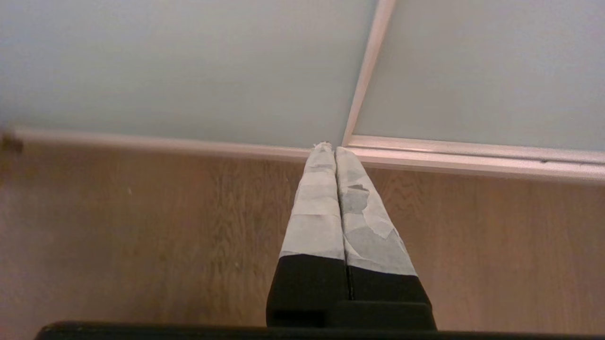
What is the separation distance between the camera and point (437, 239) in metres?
0.75

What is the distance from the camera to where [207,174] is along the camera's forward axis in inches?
31.11

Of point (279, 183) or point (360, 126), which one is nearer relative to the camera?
point (360, 126)

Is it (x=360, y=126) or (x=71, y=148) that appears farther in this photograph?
(x=71, y=148)

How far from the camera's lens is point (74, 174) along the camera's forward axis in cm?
79.9

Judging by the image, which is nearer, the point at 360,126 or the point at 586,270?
the point at 360,126

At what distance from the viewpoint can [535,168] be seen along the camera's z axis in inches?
27.27

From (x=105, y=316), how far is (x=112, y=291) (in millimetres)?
61

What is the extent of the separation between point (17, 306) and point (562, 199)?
1.37 metres

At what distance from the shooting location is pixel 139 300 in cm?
73.1

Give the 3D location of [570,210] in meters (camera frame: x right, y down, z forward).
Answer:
(0.662, 0.098, 0.747)

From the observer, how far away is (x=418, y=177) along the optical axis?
0.78 metres

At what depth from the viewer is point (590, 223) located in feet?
2.43

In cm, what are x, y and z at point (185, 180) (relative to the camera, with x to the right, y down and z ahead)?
(-30.8, 2.4, 78.9)

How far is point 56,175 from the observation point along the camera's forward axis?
79.9 centimetres

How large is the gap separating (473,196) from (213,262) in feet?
2.20

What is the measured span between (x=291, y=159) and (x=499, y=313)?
61.4 centimetres

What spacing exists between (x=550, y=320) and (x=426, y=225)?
1.138 ft

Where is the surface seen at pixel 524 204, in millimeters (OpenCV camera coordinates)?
(554, 84, 756)

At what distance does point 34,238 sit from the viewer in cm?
76.6

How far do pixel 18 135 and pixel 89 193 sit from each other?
0.745ft
